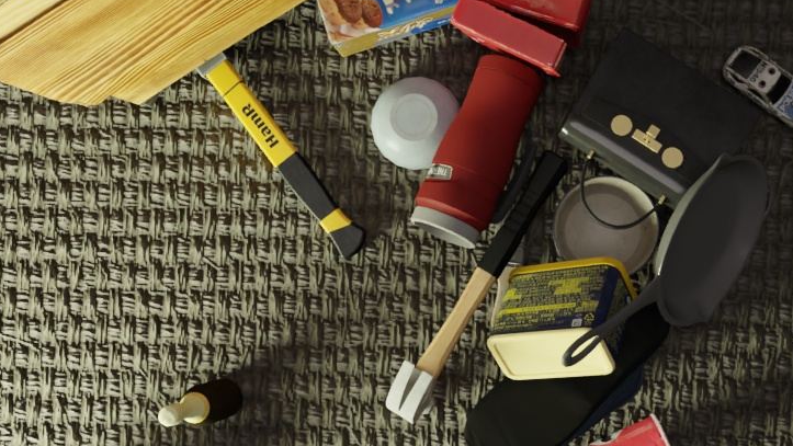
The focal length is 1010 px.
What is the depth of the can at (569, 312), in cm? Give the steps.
Opposite edges: (489, 330), (622, 330)
Physical size parallel to the image plane ≈ 14.0 cm
Size in pixels = 622 − 489 = 133 px
Depth = focal length × physical size ÷ size in pixels = 1010 × 14.0 ÷ 133 = 106.3 cm
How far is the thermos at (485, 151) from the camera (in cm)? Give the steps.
Opposite edges: (522, 62), (439, 237)
Physical size parallel to the image plane ≈ 21.4 cm
Size in pixels = √((522 − 439)² + (237 − 62)²) = 194 px
Depth = focal length × physical size ÷ size in pixels = 1010 × 21.4 ÷ 194 = 111.4 cm
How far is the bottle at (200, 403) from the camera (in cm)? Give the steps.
Opposite edges: (157, 417), (242, 393)
Physical size parallel to the image plane ≈ 9.4 cm
Size in pixels = √((242 − 157)² + (417 − 393)²) = 88 px
Depth = focal length × physical size ÷ size in pixels = 1010 × 9.4 ÷ 88 = 107.9 cm
